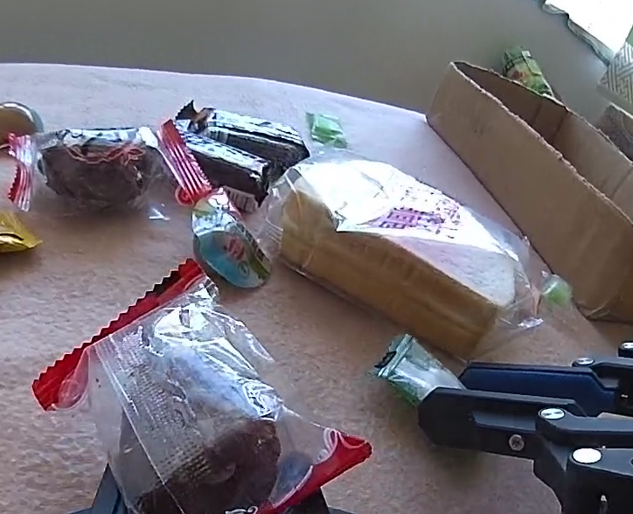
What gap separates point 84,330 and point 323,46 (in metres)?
0.766

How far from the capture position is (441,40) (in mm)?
912

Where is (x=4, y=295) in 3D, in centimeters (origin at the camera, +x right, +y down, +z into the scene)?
(-10.4, 1.1, 16.0)

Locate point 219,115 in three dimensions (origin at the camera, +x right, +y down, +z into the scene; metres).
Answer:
(-0.051, -0.079, 0.287)

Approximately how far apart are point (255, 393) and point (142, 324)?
0.031m

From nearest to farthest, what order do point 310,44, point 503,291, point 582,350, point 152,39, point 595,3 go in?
1. point 503,291
2. point 582,350
3. point 152,39
4. point 310,44
5. point 595,3

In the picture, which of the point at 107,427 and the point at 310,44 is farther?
the point at 310,44

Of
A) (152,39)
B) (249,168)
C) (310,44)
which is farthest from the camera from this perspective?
(310,44)

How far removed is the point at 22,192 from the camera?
183mm

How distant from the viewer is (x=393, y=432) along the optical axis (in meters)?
0.174

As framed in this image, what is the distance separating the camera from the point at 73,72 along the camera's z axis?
322mm

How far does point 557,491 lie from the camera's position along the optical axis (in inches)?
4.35

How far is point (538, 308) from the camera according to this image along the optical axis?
0.905 ft

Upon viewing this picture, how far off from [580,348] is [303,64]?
690 mm

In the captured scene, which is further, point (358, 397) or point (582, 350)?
point (582, 350)

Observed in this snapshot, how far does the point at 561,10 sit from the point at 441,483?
1.101 meters

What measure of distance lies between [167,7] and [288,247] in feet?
2.002

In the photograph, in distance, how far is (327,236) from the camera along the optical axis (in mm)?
204

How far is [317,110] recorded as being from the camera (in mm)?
387

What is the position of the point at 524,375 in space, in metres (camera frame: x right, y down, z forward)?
(0.073, 0.038, 0.174)

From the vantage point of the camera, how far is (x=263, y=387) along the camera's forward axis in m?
0.099

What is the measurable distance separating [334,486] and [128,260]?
0.368ft

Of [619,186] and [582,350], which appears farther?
[619,186]
